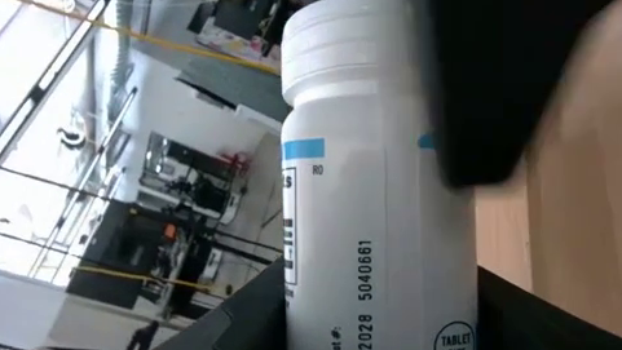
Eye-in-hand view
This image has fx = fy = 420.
1. Of the spot at pixel (366, 246) and the spot at pixel (61, 128), which is a longer way from the camera? Tell me briefly.
Looks like the spot at pixel (61, 128).
2. How much farther from the viewer is the spot at pixel (139, 173) than the spot at pixel (8, 222)? I need it in m. Tell me briefly.
The spot at pixel (139, 173) is farther by 0.93m.
3. Which object, the spot at pixel (58, 203) or the spot at pixel (155, 196), has more distance to the camera? Tell me briefly.
The spot at pixel (155, 196) is further away.
4. depth of the spot at pixel (515, 326)
I need it in m. Tell me briefly.
That's 0.07m.
